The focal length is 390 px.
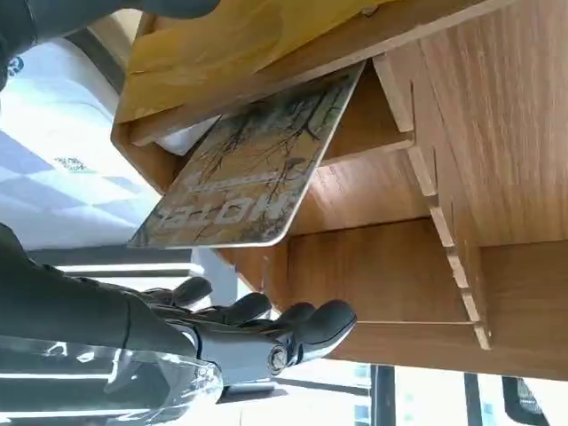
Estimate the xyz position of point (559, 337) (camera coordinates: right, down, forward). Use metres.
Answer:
(0.118, 0.054, 0.174)

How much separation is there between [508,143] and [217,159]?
11.2cm

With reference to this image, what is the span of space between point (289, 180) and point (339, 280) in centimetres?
13.2

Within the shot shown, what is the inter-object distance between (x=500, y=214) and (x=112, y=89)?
7.70 inches

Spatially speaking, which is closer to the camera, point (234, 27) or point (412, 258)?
point (234, 27)

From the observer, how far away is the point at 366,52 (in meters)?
0.096

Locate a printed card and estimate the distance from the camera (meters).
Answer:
[247,172], 0.103 meters

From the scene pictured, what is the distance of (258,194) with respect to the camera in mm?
92

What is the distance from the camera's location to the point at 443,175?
5.42 inches

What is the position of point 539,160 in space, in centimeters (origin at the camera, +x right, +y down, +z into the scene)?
(9.8, -2.0, 15.7)

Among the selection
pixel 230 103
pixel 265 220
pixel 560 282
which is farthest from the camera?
pixel 560 282

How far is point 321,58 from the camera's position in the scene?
0.333ft

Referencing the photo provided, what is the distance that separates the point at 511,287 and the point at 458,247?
0.222 ft

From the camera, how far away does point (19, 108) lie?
0.630ft

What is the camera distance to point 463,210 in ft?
0.543

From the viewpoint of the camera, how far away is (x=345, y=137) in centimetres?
11.9

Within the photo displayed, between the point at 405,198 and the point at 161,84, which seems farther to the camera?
the point at 405,198

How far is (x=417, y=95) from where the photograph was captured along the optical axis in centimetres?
11.9
